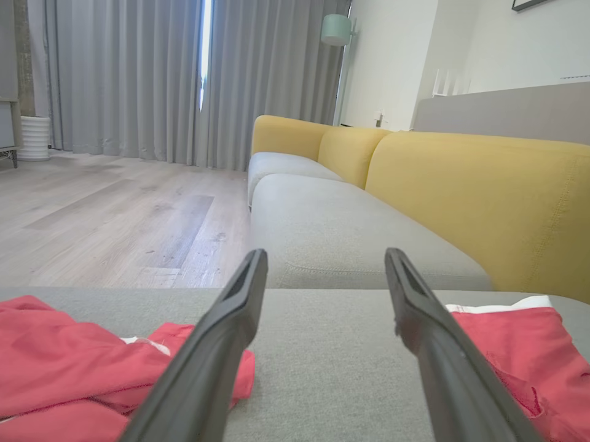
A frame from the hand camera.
distance from camera to the spot at pixel (266, 236) ... 77.4 centimeters
depth to the spot at pixel (579, 24) ... 107.3 centimeters
deeper object, the spot at pixel (522, 70) vs the spot at pixel (397, 67) ... the spot at pixel (397, 67)
camera range to the spot at pixel (126, 265) ... 118.1 centimeters
distance camera to the spot at pixel (355, 198) ... 119.4 centimeters
the spot at pixel (579, 24) distance from the spot at pixel (355, 198) ... 114.4 centimeters
the spot at pixel (228, 74) depth value ... 330.6 centimeters
